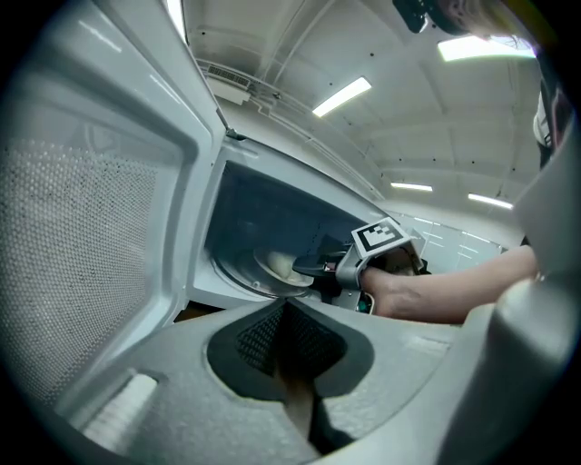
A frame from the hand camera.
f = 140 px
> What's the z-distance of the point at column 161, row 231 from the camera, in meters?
0.092 m.
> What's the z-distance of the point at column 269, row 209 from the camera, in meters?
0.448 m.
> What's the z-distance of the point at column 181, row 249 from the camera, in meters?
0.118 m.
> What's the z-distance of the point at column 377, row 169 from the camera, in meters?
3.834 m.
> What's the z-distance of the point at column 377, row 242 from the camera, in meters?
0.158 m.
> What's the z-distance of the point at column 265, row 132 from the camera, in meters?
2.876 m.
